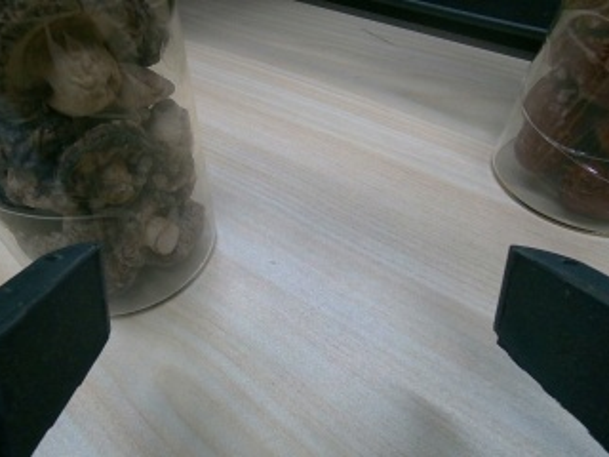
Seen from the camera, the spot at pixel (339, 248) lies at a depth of 15 centimeters.
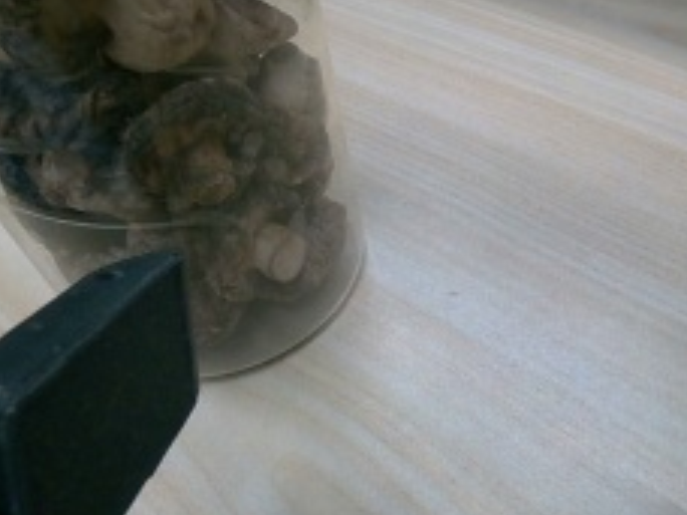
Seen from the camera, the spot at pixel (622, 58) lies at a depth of 19 centimeters.
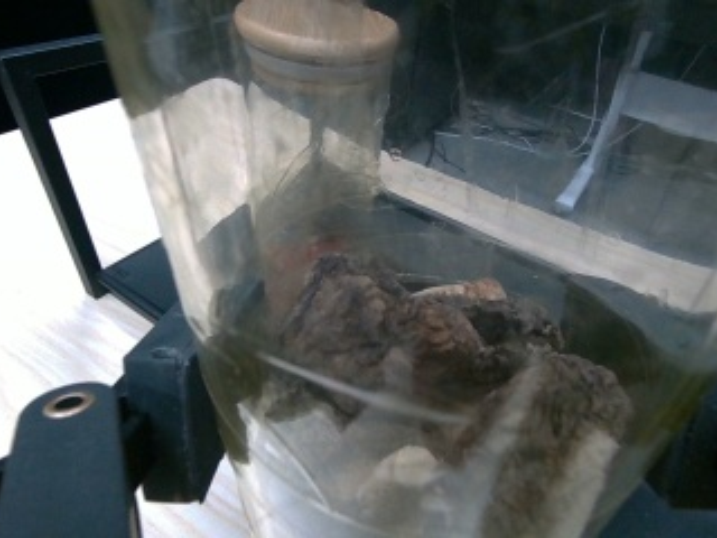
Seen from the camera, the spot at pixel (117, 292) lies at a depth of 28 centimeters.
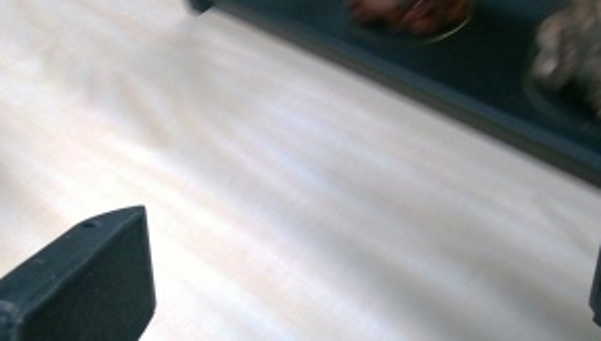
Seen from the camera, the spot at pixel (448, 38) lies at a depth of 21 centimeters.
